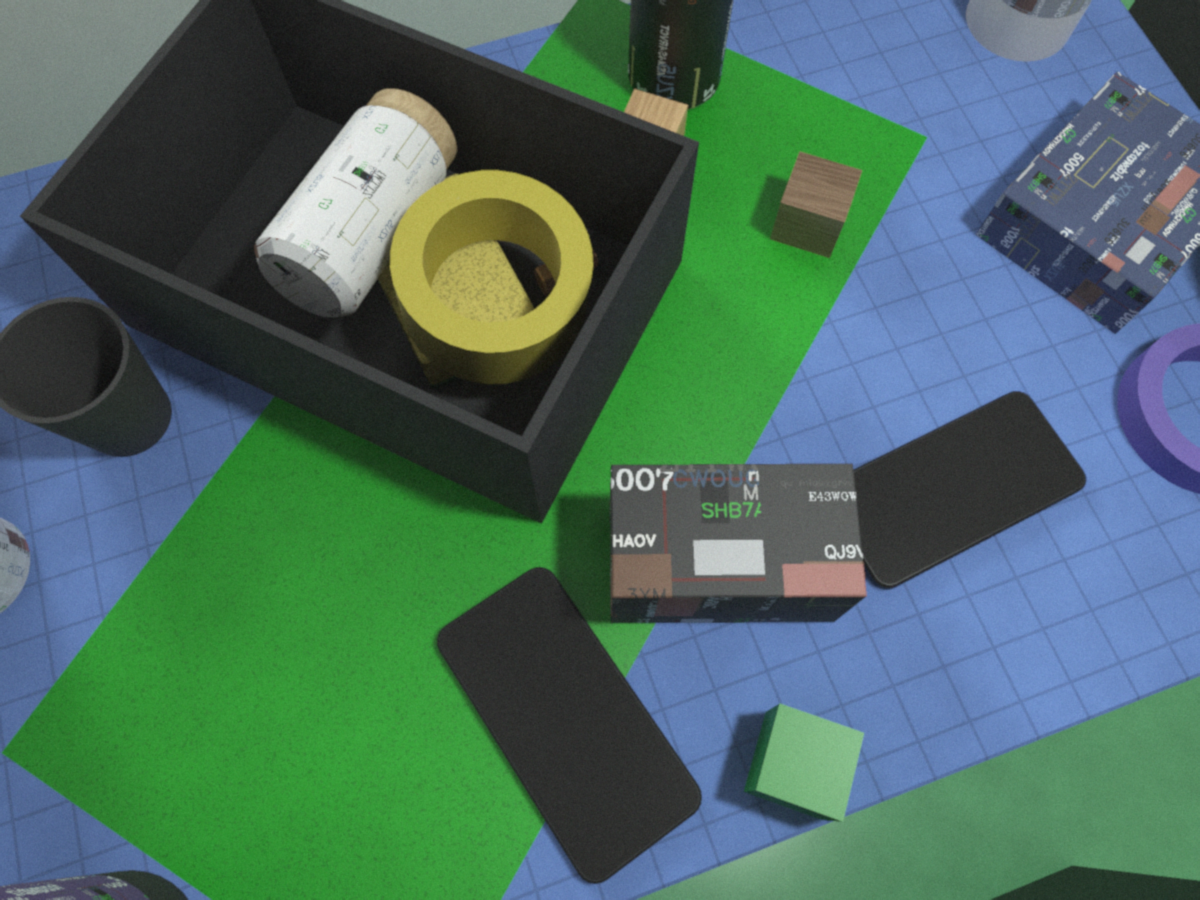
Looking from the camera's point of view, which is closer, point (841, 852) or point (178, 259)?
point (178, 259)

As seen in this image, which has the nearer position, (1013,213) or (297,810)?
(297,810)

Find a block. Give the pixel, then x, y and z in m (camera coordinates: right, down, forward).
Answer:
(815, 204), at (0.134, -0.153, 0.593)

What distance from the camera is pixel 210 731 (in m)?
0.52

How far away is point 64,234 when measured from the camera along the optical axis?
493 mm

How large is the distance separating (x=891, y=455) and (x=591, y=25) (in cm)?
38.4

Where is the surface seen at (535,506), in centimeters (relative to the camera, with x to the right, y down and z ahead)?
(-3.6, 3.2, 53.3)

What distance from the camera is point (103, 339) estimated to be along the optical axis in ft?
1.82

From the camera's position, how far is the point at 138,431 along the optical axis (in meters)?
0.55

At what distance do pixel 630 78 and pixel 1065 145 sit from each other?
28.9 cm

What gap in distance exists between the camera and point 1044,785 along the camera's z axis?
129.4cm

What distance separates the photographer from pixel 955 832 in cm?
127.3

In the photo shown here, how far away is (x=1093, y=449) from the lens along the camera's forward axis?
0.58 meters

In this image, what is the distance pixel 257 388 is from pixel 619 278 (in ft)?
0.83

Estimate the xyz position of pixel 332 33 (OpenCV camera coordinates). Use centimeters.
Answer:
(-16.1, -25.0, 57.1)

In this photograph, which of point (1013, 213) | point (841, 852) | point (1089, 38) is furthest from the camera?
point (841, 852)

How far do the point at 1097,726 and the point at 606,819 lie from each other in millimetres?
1090

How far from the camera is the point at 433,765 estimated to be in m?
0.52
